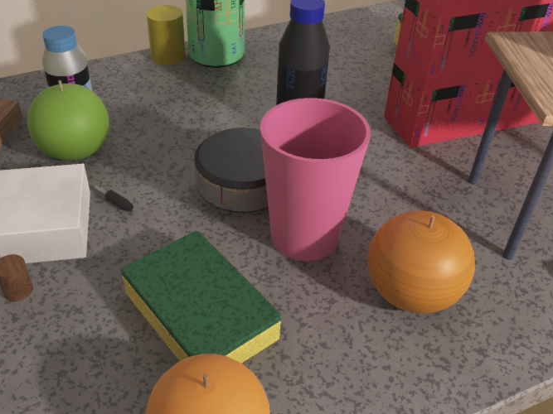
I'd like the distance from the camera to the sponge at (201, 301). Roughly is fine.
about 43 centimetres
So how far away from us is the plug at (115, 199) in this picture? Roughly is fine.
about 53 centimetres
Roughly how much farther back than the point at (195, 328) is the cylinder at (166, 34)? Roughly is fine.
about 28 centimetres
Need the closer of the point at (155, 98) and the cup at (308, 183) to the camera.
the cup at (308, 183)
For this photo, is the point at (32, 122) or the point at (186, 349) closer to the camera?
the point at (186, 349)
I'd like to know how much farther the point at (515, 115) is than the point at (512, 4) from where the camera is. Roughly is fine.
about 9 centimetres
